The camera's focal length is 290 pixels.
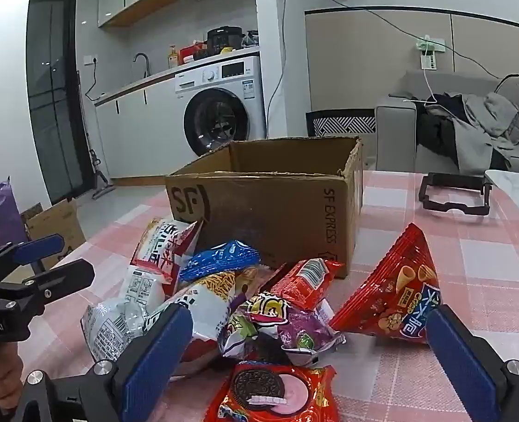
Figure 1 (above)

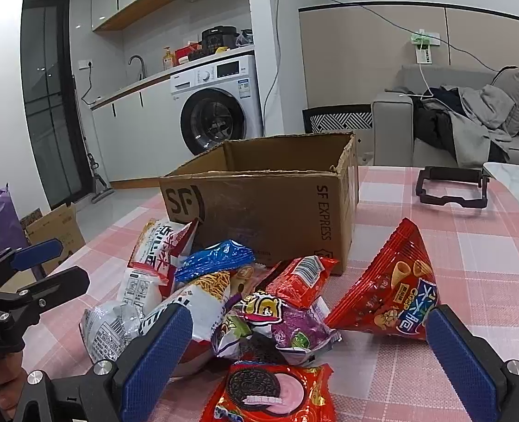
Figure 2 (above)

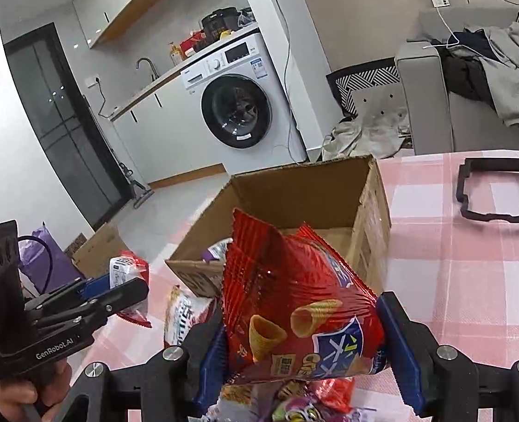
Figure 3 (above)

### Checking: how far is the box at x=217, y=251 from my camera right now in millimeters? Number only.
286

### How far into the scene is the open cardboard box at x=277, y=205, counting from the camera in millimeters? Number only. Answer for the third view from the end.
257

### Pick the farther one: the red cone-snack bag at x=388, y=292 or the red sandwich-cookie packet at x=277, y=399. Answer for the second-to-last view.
red cone-snack bag

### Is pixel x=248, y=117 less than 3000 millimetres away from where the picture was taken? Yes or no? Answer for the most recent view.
yes

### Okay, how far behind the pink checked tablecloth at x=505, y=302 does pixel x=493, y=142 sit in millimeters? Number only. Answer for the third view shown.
772

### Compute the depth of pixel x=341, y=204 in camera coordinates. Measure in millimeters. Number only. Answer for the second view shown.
232

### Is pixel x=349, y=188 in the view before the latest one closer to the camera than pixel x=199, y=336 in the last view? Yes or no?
no

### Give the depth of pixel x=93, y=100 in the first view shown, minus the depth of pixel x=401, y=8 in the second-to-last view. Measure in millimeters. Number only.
971

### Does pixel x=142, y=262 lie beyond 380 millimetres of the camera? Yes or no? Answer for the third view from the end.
no

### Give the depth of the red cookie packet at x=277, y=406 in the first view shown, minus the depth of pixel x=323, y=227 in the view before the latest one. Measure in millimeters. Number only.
-116

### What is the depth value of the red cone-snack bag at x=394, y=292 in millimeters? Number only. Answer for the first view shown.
166

